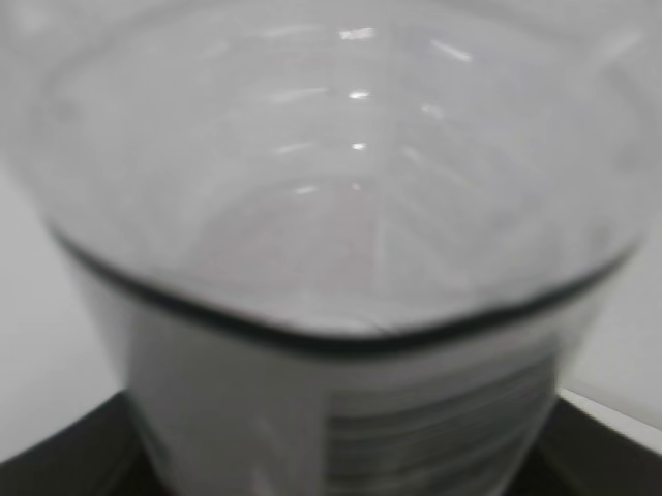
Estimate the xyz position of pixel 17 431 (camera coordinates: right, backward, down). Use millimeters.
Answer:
(-217, -351, 139)

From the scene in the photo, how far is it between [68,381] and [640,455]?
40.5cm

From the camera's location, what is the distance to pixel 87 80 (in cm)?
29.2

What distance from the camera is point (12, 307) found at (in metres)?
0.420

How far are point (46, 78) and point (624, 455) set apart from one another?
1.056 ft

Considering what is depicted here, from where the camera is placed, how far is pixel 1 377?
0.380 metres

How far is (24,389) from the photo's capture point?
14.79 inches

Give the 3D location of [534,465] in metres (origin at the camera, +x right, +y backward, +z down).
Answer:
(0.026, -0.066, 0.031)

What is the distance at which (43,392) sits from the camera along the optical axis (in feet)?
1.231

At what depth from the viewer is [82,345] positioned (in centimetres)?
40.8

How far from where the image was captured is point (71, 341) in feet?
1.346

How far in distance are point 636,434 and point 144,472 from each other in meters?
0.443

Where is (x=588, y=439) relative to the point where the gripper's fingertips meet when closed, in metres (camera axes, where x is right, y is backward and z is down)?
(0.037, 0.050, 0.004)

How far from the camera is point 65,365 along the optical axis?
0.394 meters

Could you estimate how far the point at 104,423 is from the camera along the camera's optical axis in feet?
0.249

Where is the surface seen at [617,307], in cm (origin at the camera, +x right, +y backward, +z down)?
(21.1, -38.1, 5.8)

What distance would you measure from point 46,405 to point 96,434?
35.6cm

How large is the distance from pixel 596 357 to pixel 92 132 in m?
0.401

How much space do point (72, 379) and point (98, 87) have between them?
225mm
